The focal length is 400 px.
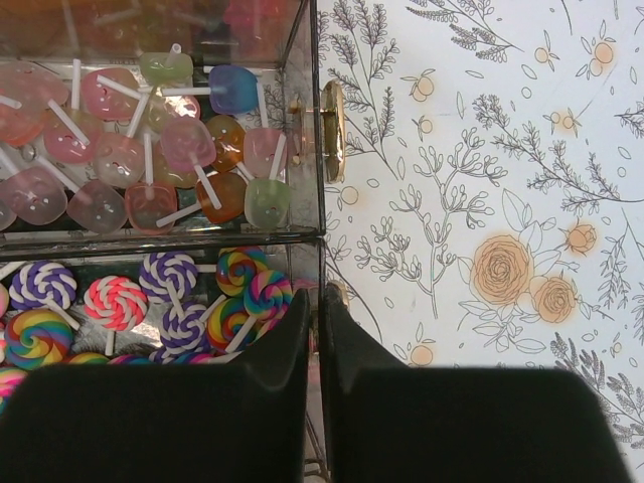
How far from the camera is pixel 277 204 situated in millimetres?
169

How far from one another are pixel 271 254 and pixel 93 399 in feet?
0.49

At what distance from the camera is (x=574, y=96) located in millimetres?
223

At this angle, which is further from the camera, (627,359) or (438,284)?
(627,359)

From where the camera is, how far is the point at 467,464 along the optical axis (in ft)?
0.10

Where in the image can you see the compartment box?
[162,243]

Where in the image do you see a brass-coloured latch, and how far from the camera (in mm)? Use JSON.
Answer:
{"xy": [334, 132], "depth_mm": 132}

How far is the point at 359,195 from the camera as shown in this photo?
19.8 centimetres

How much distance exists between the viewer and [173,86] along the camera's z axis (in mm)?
164

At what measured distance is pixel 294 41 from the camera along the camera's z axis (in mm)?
152

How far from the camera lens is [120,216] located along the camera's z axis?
0.17 metres

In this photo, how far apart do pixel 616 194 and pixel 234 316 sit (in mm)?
230

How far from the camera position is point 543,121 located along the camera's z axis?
219mm

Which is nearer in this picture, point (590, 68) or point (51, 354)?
point (51, 354)

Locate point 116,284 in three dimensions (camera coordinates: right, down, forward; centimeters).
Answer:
(-8.8, 1.6, 16.8)

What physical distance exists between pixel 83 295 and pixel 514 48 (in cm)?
24.8

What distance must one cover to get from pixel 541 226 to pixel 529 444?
0.731 feet

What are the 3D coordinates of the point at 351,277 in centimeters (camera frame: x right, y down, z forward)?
(1.5, 1.6, 20.0)

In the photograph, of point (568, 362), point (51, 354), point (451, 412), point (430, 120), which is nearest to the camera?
point (451, 412)
